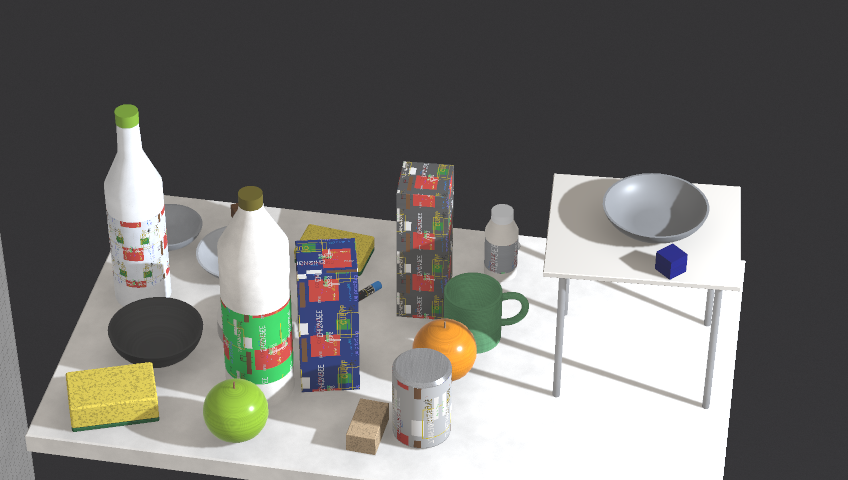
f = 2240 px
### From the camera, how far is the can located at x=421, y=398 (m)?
2.75 m

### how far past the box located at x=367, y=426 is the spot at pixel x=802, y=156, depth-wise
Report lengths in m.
1.66 m

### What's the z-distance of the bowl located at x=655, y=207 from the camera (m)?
2.84 m

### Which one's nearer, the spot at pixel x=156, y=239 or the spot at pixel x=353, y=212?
the spot at pixel x=156, y=239

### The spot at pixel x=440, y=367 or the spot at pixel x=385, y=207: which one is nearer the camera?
the spot at pixel x=440, y=367

